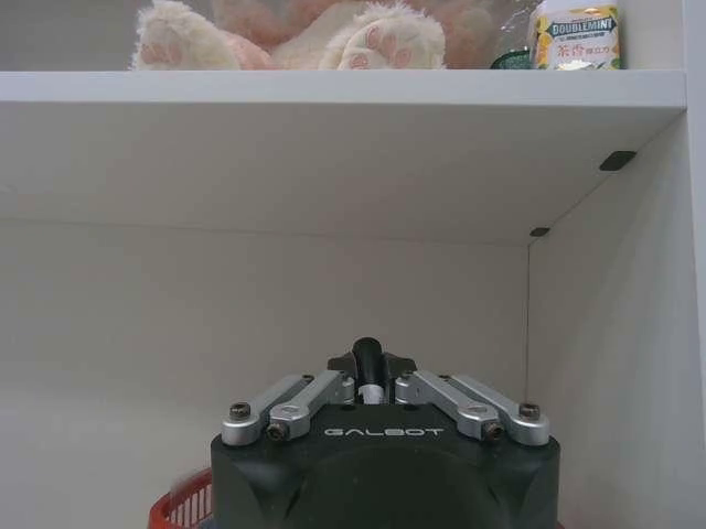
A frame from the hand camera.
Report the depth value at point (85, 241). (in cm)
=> 47.1 centimetres from the camera.
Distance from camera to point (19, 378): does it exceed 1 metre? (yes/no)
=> No
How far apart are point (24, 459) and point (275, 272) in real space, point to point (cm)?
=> 31.4 centimetres
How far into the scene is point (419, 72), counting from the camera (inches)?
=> Approximately 7.7 inches.
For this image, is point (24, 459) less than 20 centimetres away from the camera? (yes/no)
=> No
